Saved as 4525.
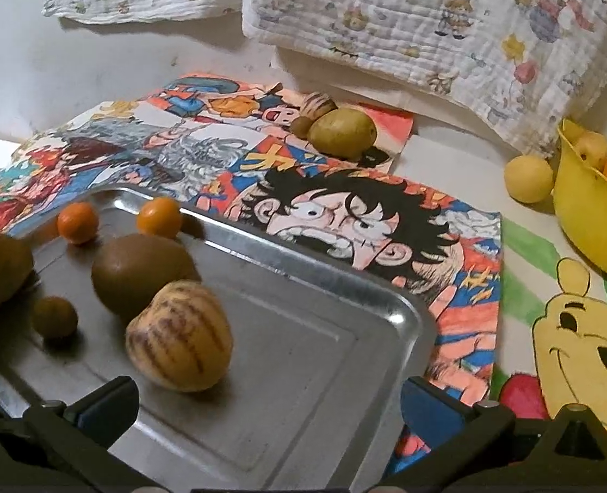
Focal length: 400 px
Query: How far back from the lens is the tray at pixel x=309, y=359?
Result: 22.8 centimeters
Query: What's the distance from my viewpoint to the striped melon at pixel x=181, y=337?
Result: 17.3 centimeters
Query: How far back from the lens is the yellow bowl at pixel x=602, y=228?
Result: 30.5 centimeters
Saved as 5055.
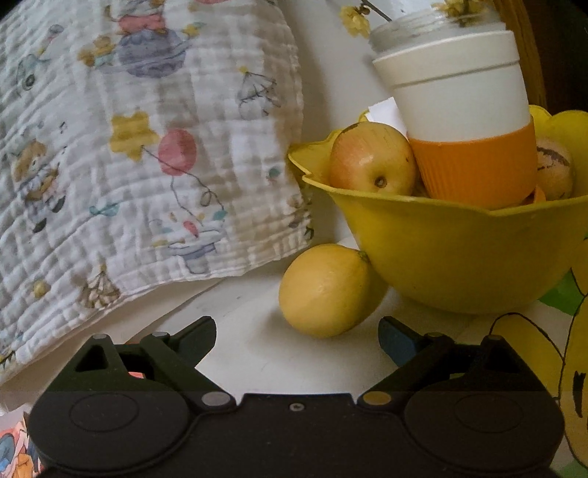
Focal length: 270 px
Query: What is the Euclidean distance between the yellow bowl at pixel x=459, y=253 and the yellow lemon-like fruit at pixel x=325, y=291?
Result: 7.7 centimeters
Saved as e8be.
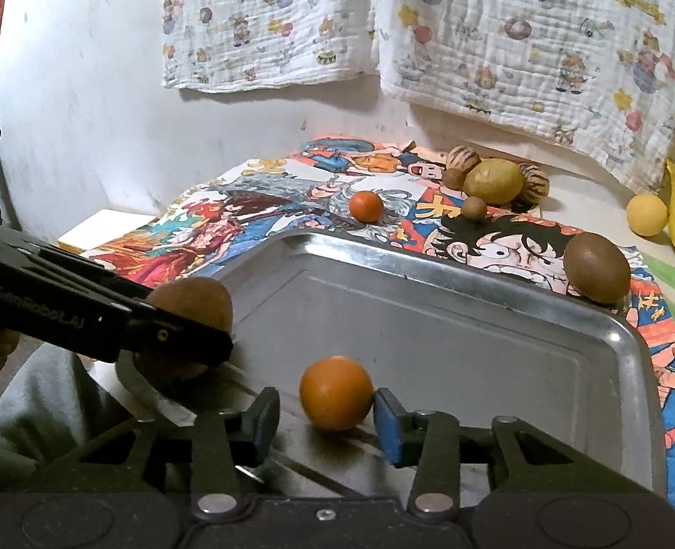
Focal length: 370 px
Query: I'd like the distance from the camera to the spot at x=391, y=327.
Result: 23.2 centimeters
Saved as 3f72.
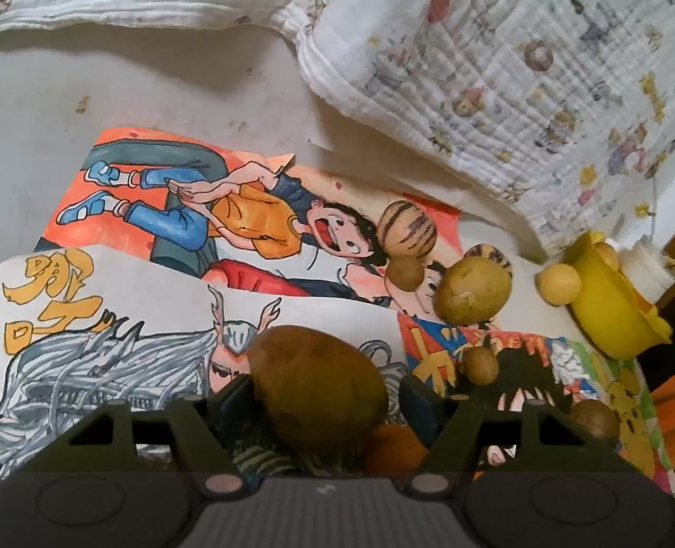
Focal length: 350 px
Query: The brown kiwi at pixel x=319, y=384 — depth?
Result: 13.0 centimeters
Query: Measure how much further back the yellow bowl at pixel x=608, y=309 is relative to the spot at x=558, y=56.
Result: 12.0 centimeters
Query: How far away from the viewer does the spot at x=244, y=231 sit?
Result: 24.2 centimeters
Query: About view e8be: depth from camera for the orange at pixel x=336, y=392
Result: 13.2 centimeters
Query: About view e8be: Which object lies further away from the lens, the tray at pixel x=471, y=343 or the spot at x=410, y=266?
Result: the spot at x=410, y=266
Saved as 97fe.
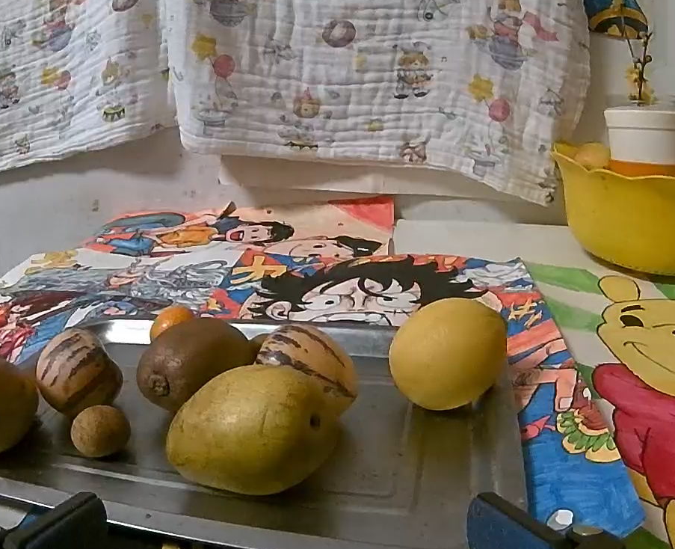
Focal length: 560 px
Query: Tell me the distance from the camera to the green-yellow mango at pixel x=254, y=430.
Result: 20.2 centimeters
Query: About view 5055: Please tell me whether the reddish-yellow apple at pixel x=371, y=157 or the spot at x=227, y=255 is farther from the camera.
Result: the spot at x=227, y=255
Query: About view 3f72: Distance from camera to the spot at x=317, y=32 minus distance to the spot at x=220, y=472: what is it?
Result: 12.8 centimeters
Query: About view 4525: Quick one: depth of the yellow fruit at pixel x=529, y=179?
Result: 39.7 centimeters
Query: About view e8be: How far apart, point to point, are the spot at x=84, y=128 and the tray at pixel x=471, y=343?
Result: 133.5 centimeters
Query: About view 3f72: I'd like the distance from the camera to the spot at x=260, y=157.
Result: 30.4 centimeters
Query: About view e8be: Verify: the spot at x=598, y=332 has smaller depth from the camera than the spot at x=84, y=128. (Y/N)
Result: Y
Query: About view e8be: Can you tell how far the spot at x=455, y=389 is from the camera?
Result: 18.7 centimeters
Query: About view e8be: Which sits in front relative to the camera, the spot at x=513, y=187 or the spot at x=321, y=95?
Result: the spot at x=513, y=187
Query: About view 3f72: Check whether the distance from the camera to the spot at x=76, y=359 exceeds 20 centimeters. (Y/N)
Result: N
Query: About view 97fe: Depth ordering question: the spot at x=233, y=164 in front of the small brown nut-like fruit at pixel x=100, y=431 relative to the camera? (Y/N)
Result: N
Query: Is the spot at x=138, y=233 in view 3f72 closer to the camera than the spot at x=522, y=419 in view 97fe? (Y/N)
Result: Y
